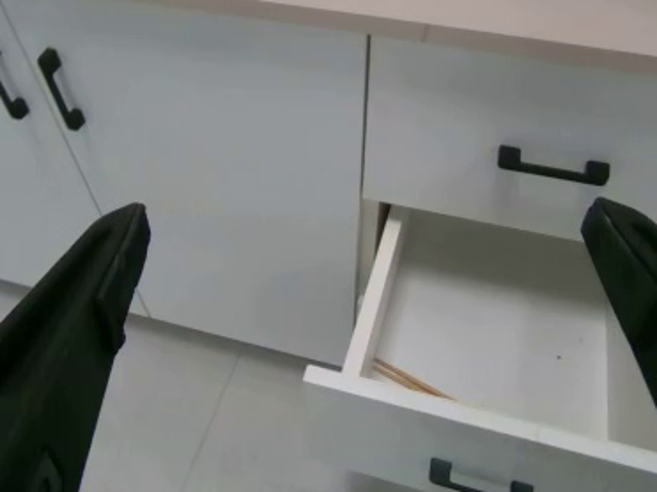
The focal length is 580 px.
[request] Where along the depth axis is the spot at pixel (358, 99), counting from the camera? Give it in m. Tell me briefly.
[reply] About 0.574 m from the camera.
[request] How distant is the spot at pixel (358, 99) from the spot at pixel (218, 367)? Give it in m. Answer in a sentence.
[reply] That's roughly 0.666 m.
[request] Looking at this photo, would you say the spot at pixel (229, 245) is nearer to the camera than the spot at pixel (631, 38)?
[reply] No.
[request] For the spot at pixel (218, 367) and the spot at pixel (213, 115), how much farther from the camera is the first? Give it in m. Answer in a sentence.
[reply] The spot at pixel (218, 367) is 0.437 m farther back.
